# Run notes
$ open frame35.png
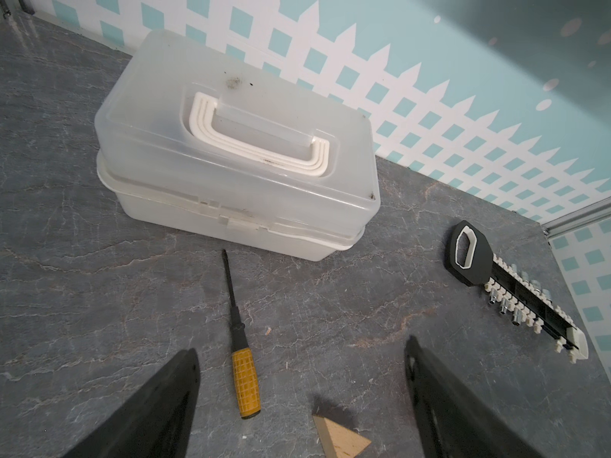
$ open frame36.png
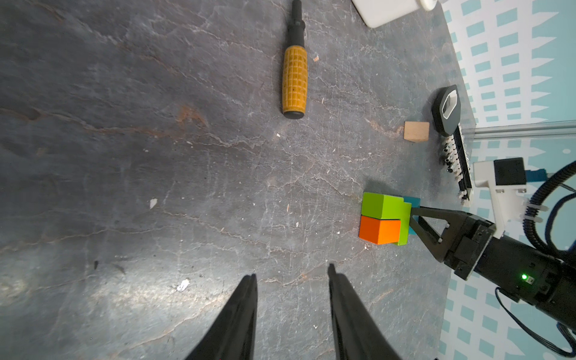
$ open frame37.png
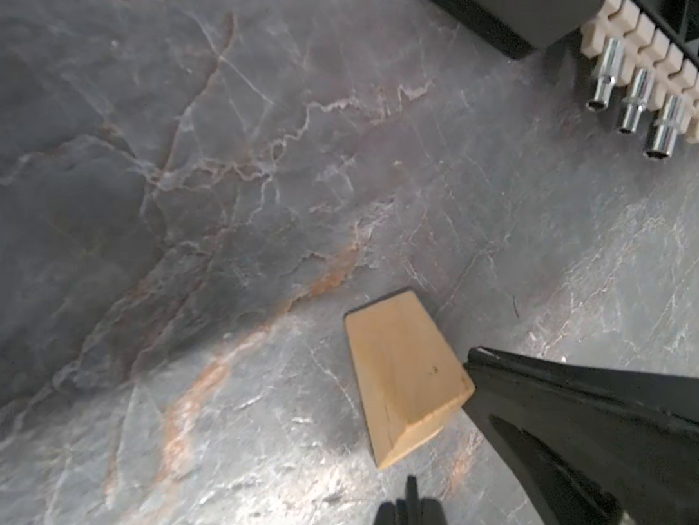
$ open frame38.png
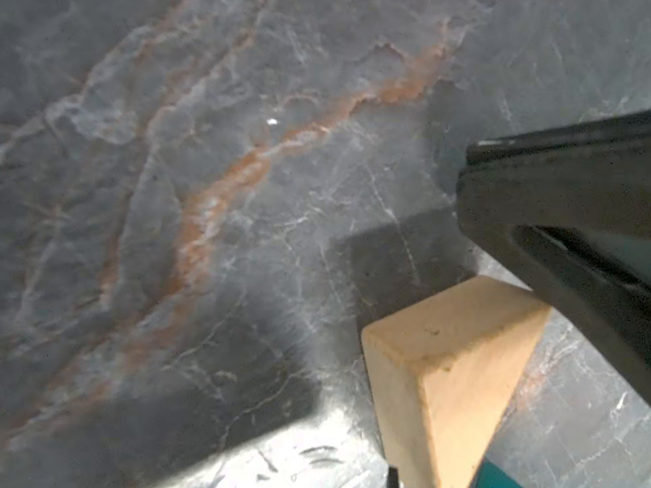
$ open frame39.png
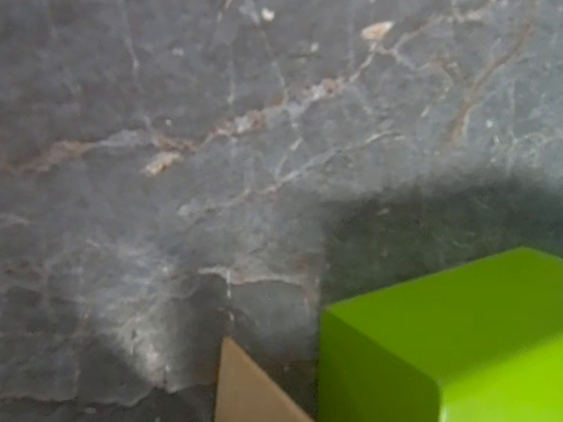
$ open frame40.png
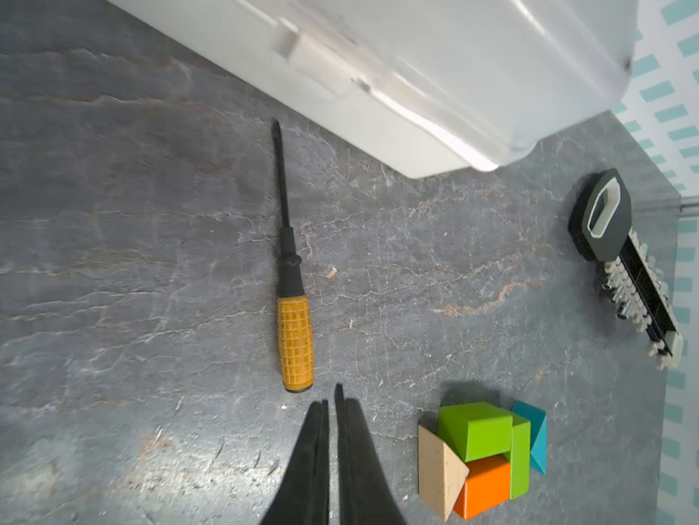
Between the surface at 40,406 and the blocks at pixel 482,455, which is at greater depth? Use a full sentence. As for the surface at 40,406 and the blocks at pixel 482,455, the farther away is the blocks at pixel 482,455.
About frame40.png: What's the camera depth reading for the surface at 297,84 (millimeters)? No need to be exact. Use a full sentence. From the lens, the surface at 297,84 is about 162 mm away.
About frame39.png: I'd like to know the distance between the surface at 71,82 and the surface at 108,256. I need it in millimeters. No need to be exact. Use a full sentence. The real-world distance between the surface at 71,82 and the surface at 108,256 is approximately 26 mm.
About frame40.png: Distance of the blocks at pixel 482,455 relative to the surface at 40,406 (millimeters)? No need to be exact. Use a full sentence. The straight-line distance between the surface at 40,406 and the blocks at pixel 482,455 is 299 mm.
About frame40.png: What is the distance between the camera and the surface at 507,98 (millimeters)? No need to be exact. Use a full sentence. Relative to the camera, the surface at 507,98 sits at a depth of 144 mm.
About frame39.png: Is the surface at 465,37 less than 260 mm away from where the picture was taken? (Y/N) Y.
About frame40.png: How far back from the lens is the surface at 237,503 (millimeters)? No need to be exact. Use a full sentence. The distance between the lens and the surface at 237,503 is 180 mm.
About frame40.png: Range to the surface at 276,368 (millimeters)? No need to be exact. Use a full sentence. From the lens, the surface at 276,368 is about 192 mm away.
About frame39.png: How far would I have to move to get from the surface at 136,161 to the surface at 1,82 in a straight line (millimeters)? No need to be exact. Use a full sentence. The distance separating the surface at 136,161 and the surface at 1,82 is roughly 23 mm.
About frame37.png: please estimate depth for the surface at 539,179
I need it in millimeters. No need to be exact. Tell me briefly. The depth at the surface at 539,179 is 188 mm.
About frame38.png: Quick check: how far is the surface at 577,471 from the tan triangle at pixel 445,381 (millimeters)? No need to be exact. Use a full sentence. Between the surface at 577,471 and the tan triangle at pixel 445,381, the distance is 109 mm.
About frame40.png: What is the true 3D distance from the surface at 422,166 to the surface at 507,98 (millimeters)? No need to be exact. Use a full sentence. The surface at 422,166 and the surface at 507,98 are 79 mm apart.
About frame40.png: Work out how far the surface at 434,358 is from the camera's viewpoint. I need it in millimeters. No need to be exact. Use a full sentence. The camera is separated from the surface at 434,358 by 269 mm.
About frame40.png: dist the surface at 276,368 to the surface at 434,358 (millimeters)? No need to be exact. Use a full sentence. The distance of the surface at 276,368 from the surface at 434,358 is about 146 mm.
